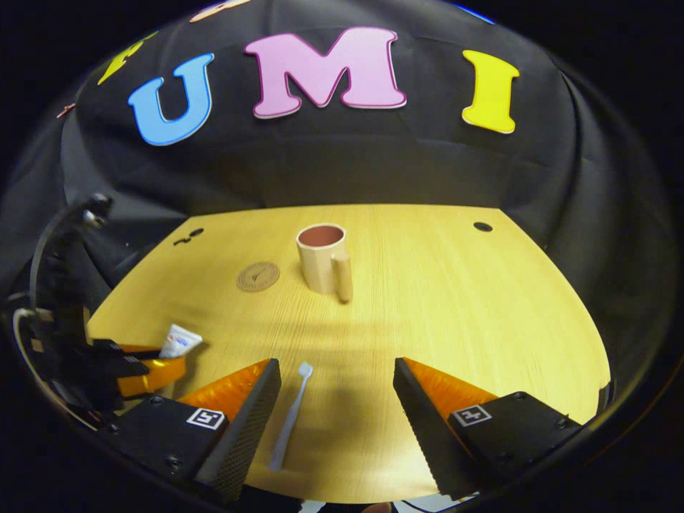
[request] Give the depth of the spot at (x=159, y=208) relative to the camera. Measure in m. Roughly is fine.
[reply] ~0.65 metres
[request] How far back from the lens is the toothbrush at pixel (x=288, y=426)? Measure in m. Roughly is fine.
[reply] ~0.18 metres
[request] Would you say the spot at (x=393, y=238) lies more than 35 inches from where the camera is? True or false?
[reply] False
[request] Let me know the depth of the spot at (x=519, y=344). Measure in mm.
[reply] ~229 millimetres
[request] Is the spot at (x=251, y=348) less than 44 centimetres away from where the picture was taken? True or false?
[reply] True
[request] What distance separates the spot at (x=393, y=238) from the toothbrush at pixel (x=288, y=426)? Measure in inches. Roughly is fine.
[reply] ~17 inches
